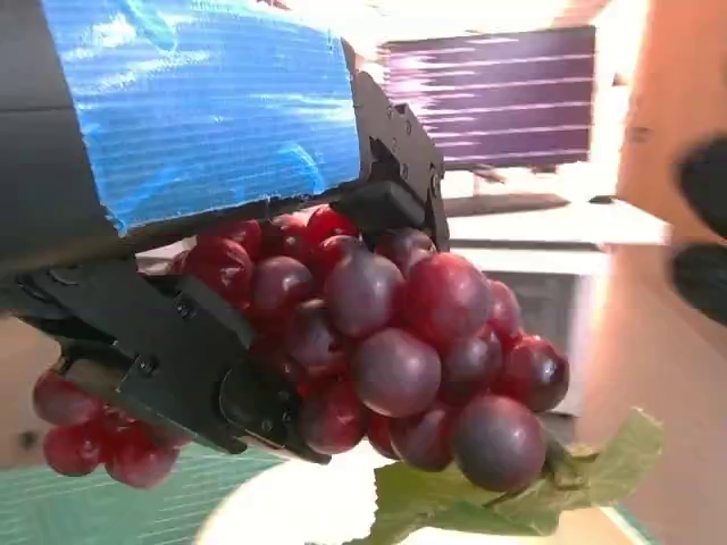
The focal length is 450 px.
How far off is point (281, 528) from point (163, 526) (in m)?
0.103

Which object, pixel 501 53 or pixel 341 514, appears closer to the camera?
pixel 341 514

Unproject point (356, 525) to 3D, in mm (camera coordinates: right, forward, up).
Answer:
(-4, 290, -164)

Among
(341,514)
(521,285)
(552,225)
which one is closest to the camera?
(341,514)

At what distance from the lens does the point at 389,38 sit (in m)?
1.254

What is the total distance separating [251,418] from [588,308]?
154.3 centimetres

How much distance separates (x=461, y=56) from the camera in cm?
123.3

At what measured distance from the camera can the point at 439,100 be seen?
1.275 m

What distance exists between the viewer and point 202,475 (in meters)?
0.355

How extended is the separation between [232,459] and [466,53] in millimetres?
1219

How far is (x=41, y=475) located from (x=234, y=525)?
0.734 ft

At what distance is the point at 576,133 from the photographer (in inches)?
48.94

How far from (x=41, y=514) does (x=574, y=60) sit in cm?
140.4

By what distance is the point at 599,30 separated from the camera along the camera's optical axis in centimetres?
116.1

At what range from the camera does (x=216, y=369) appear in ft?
0.343

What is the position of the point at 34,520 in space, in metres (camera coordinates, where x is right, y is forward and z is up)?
(-0.234, 0.316, -0.175)

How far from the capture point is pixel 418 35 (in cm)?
123.9

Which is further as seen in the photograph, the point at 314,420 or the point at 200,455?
the point at 200,455

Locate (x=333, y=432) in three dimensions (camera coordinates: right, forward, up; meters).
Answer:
(-0.008, 0.118, -0.041)

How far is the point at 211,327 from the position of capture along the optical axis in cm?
10.3

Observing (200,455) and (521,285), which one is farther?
(521,285)

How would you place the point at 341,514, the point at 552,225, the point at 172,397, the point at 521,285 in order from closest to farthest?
the point at 172,397 → the point at 341,514 → the point at 552,225 → the point at 521,285

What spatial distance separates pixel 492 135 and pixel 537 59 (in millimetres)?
226
